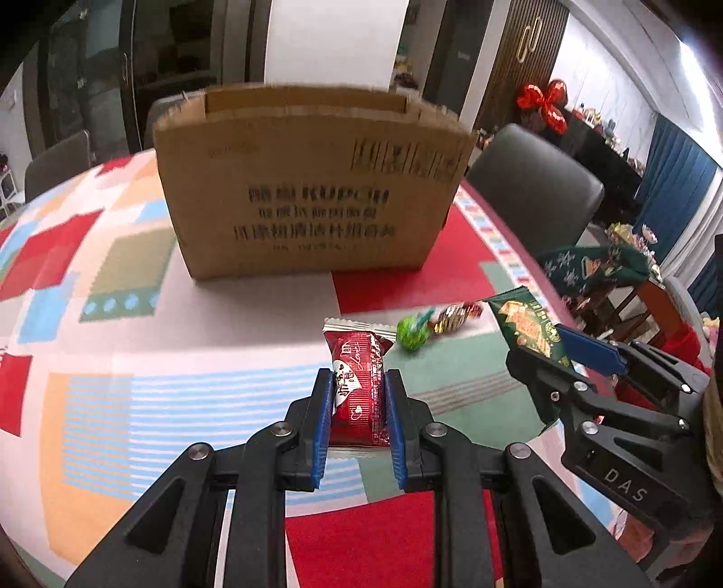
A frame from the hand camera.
Depth order question: does the red snack packet at (359, 394) come after the spot at pixel (197, 108) going away from the camera? Yes or no?
Answer:
no
Which of the green packet at (527, 326) and the green lollipop at (414, 334) is the camera farther from?
Answer:
green lollipop
Let me know the depth of the gold-wrapped candy at (454, 315). (in centimetres) Just the number.
Answer:
23.1
Report the depth value at the open cardboard box at (312, 190). (in centimetres) Just the number.
Answer:
18.4
